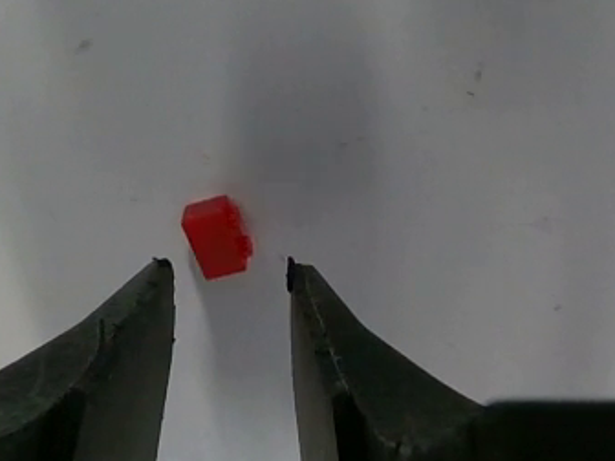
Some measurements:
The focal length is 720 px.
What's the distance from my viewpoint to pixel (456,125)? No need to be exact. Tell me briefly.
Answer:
The camera is 15 centimetres from pixel (456,125).
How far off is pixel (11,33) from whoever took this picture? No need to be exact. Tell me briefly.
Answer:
13 centimetres or so.
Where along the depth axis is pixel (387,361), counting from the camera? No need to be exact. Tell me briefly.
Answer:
That's 9 centimetres.
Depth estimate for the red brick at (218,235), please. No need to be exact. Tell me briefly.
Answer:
The red brick at (218,235) sits about 16 centimetres away.
